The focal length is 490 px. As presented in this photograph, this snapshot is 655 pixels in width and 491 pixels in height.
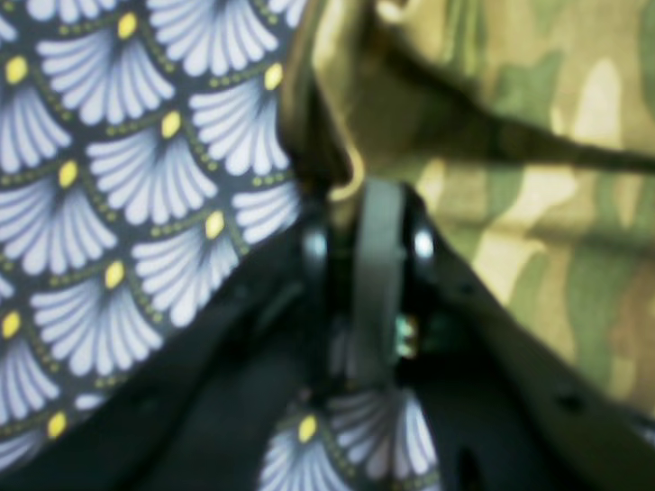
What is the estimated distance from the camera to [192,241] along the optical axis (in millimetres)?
125

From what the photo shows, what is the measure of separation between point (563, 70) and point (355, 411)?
0.325ft

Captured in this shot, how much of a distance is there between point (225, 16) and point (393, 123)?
0.051m

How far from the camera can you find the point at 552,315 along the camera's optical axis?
0.113m

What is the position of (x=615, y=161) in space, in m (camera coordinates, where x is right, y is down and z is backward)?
(0.072, -0.021, -0.119)

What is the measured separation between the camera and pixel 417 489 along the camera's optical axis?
0.398ft

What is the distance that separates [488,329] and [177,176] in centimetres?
8.6

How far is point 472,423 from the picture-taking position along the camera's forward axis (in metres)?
0.075

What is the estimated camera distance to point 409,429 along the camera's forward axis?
122mm

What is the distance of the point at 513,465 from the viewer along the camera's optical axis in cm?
6.2

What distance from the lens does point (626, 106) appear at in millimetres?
117

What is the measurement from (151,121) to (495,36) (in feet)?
0.285

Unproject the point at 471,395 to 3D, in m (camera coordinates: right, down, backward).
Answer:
(0.022, 0.023, -0.074)

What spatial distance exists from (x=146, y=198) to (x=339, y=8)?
65mm

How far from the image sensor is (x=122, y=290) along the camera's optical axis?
126mm

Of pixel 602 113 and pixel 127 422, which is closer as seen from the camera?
pixel 127 422

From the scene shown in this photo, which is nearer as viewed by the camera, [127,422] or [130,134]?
[127,422]

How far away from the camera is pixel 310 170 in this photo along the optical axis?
4.80 inches

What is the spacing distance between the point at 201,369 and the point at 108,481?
0.060 feet

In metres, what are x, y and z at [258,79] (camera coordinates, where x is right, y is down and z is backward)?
(-0.017, -0.042, -0.125)
